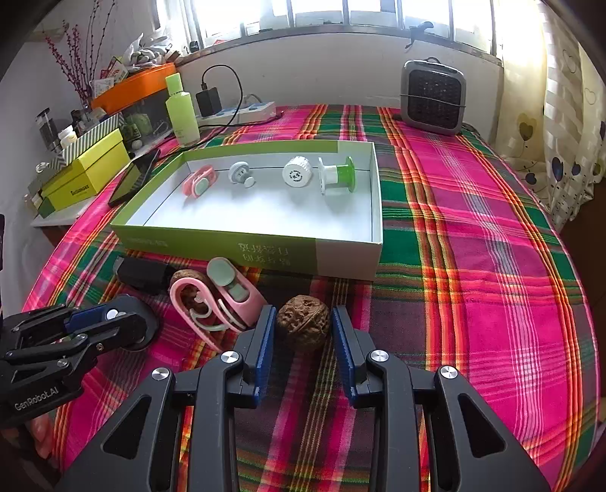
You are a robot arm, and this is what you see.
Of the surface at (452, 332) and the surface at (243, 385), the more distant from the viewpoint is the surface at (452, 332).
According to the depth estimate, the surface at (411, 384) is 2.4 inches from the camera.
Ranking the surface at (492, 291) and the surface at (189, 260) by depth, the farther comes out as the surface at (189, 260).
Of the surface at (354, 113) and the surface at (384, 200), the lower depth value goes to the surface at (384, 200).
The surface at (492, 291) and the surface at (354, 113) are 16.6 inches apart.
